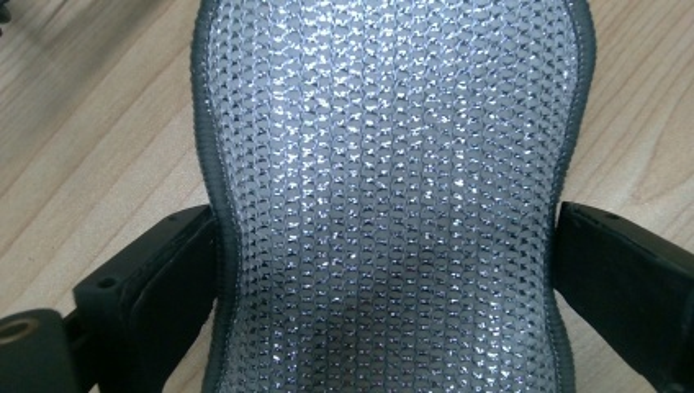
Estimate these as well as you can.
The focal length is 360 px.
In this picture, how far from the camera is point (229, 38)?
around 72 mm
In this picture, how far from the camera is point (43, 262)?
around 102 mm
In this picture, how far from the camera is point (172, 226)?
around 74 mm
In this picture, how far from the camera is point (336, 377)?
around 79 mm
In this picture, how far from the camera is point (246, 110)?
around 74 mm
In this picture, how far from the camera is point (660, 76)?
around 100 mm
